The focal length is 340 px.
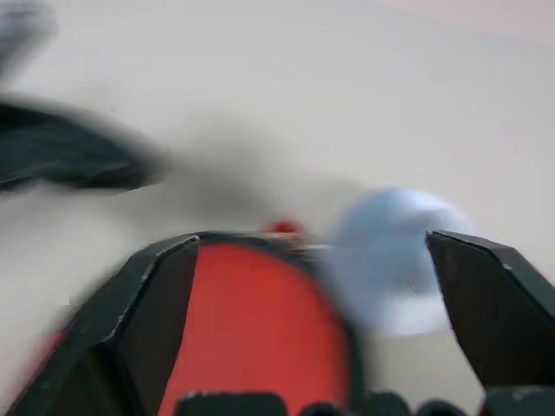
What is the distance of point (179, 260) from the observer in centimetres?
8.7

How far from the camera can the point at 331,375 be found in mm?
178

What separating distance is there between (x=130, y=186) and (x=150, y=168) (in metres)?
0.012

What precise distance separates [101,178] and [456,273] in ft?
0.438

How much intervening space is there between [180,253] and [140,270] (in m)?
0.018

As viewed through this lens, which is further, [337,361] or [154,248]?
[337,361]

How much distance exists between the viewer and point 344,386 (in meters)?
0.174

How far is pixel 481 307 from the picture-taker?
7.7 centimetres

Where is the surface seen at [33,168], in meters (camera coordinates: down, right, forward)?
(-0.016, -0.096, 0.135)

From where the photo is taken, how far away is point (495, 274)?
73 millimetres

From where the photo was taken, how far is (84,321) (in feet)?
0.196

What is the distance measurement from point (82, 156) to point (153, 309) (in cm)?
10.1

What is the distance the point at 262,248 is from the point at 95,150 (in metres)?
0.111

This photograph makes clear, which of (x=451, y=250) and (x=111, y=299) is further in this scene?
(x=451, y=250)

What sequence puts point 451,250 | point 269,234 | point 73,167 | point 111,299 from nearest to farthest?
point 111,299 < point 451,250 < point 73,167 < point 269,234

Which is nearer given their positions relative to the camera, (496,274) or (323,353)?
(496,274)

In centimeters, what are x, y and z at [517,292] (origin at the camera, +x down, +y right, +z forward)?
(1.7, 4.8, 6.7)

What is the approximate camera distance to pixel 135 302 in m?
0.064

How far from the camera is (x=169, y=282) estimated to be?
0.079 meters

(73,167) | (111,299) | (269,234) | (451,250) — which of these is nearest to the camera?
(111,299)

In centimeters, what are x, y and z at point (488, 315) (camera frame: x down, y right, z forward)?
(2.4, 4.8, 7.5)

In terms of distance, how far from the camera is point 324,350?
18.5cm

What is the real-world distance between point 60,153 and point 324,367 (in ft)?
0.533
